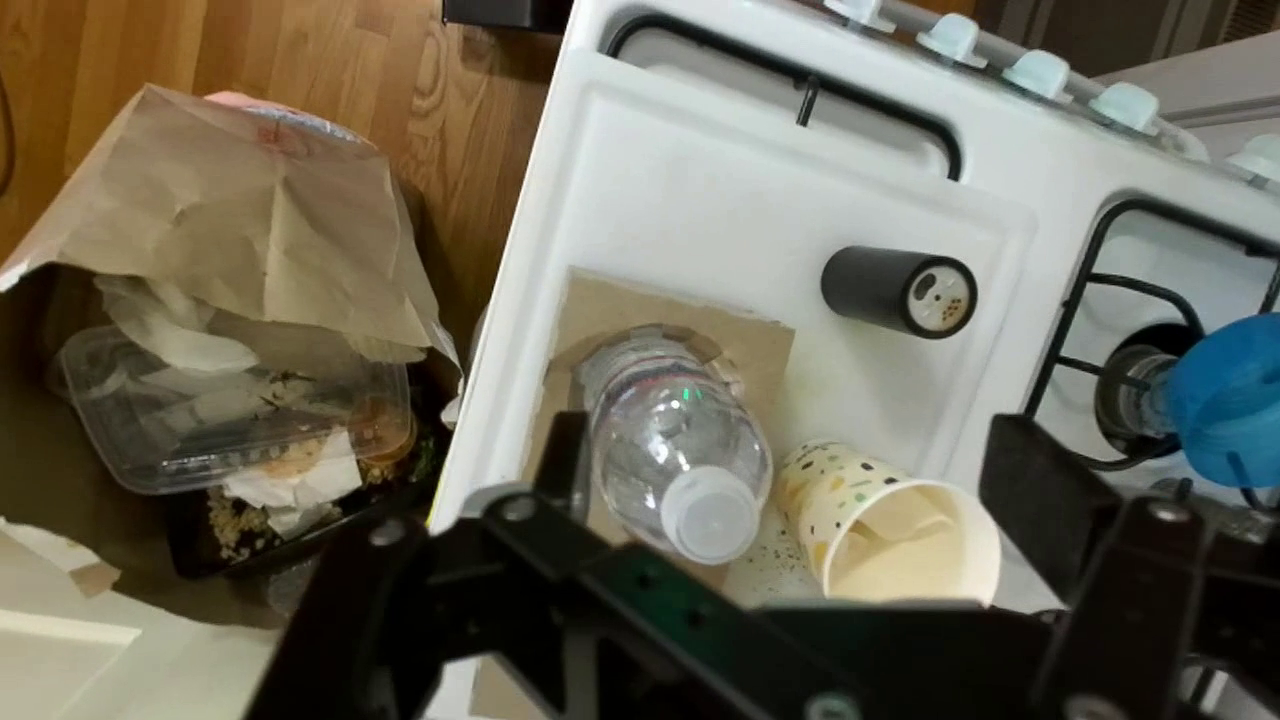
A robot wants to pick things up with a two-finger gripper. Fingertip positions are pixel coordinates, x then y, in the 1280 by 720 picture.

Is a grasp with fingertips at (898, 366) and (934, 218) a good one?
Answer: Yes

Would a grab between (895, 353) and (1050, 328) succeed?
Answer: No

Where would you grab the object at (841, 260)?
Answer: [[890, 350], [922, 231]]

